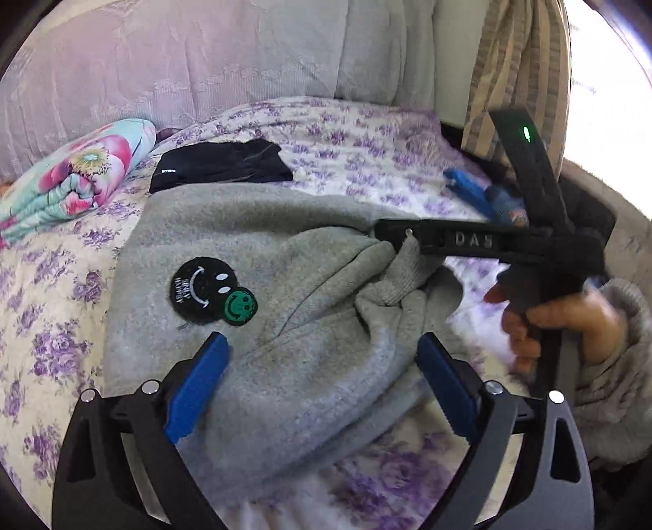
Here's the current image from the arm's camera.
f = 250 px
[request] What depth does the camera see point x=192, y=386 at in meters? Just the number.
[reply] 0.072
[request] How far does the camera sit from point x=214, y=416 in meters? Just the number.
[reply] 0.086
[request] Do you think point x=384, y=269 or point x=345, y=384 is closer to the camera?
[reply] point x=345, y=384
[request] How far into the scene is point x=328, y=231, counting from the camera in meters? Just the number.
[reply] 0.153
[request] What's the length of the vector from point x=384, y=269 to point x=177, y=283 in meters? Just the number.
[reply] 0.119
